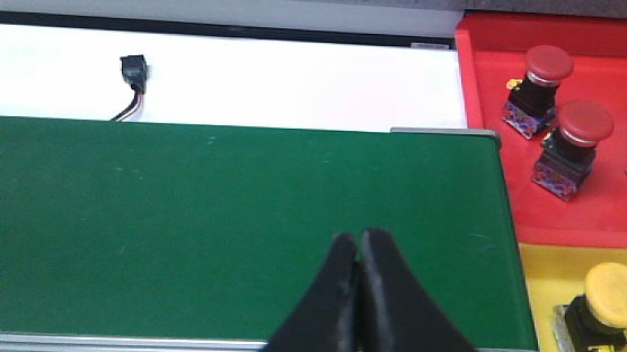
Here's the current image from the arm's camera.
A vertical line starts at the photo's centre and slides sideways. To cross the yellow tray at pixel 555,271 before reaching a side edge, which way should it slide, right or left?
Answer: Right
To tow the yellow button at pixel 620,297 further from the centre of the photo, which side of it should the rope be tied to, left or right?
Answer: Right
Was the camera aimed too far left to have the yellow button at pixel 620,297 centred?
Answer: Yes
